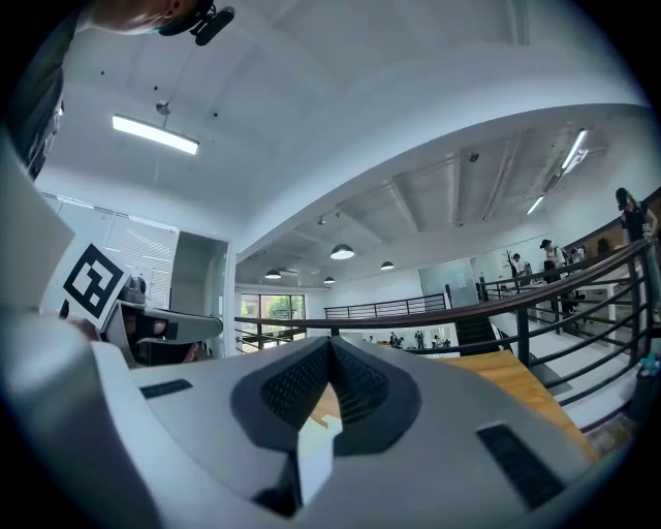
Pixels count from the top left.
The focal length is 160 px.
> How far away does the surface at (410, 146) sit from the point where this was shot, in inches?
38.8
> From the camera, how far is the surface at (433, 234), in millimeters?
6056
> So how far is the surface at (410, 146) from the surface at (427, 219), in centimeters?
522.8
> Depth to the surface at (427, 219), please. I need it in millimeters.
5228
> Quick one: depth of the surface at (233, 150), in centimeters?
213.6
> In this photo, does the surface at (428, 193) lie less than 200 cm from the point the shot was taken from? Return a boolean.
false
